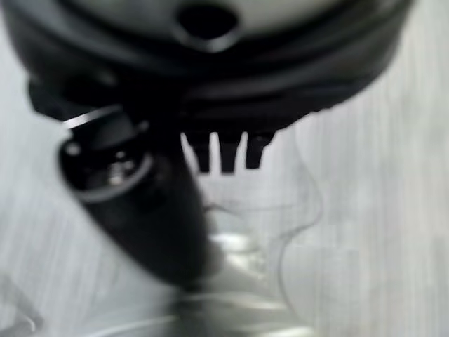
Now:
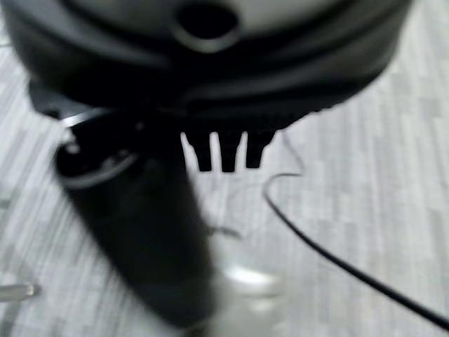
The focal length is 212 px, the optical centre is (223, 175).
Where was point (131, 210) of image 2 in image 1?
on the gripper
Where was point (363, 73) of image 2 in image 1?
on the gripper
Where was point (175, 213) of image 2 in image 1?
on the gripper
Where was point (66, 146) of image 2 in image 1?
on the gripper
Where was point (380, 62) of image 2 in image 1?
on the gripper
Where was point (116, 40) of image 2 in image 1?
on the gripper
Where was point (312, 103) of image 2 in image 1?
on the gripper
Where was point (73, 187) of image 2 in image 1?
on the gripper
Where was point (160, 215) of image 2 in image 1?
on the gripper
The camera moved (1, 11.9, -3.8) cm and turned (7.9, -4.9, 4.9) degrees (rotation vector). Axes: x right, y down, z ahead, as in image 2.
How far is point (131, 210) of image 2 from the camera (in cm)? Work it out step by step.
Same point in image 1: it moves with the camera, so can't triangulate
Estimated depth ≈ 5.6 cm
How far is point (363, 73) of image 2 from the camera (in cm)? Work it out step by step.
Same point in image 1: it moves with the camera, so can't triangulate
Estimated depth ≈ 6.0 cm
